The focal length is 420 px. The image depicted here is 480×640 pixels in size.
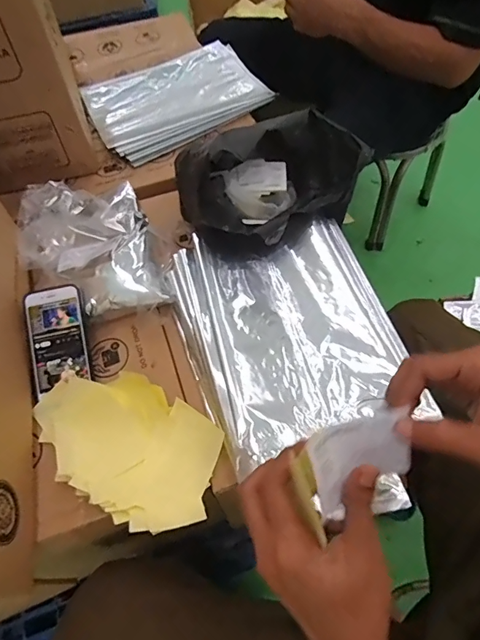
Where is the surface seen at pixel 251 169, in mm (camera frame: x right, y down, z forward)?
(16, -201, 559)

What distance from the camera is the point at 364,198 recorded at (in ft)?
3.857

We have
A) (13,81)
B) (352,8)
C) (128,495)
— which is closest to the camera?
(128,495)

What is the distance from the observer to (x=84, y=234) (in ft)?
1.892

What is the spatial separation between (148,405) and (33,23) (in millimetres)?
474

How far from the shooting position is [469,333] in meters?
0.517

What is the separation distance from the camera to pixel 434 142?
987mm

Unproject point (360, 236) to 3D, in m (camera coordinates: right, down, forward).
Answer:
(0.343, -0.240, 1.199)

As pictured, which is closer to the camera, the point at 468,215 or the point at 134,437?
the point at 134,437

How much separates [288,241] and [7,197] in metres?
0.451

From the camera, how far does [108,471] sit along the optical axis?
42.4 centimetres

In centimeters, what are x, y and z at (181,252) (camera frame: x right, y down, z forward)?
(-7.6, -8.7, 54.1)

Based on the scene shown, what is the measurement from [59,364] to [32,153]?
336 millimetres

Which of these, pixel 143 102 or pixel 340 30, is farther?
pixel 143 102

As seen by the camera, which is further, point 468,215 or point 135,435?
point 468,215

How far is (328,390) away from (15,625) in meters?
0.642

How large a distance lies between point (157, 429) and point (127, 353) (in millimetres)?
117

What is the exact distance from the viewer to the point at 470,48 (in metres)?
0.662

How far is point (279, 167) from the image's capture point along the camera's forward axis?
0.560 m

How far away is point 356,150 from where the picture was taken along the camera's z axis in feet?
1.754

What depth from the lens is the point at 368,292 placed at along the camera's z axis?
505mm

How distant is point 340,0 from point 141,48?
45.9 cm

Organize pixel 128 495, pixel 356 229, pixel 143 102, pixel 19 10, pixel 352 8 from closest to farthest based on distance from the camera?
1. pixel 128 495
2. pixel 19 10
3. pixel 352 8
4. pixel 143 102
5. pixel 356 229
